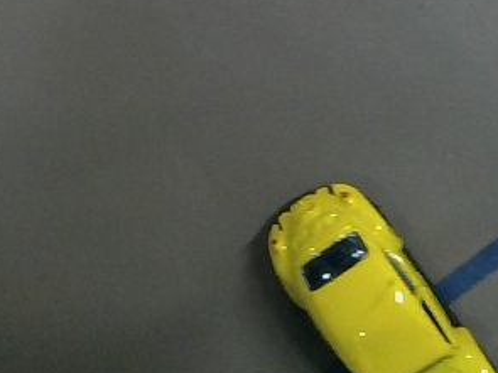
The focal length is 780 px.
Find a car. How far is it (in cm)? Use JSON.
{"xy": [343, 265], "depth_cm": 27.9}
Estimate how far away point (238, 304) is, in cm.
31.9
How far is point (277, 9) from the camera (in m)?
0.31
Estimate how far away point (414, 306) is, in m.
0.27
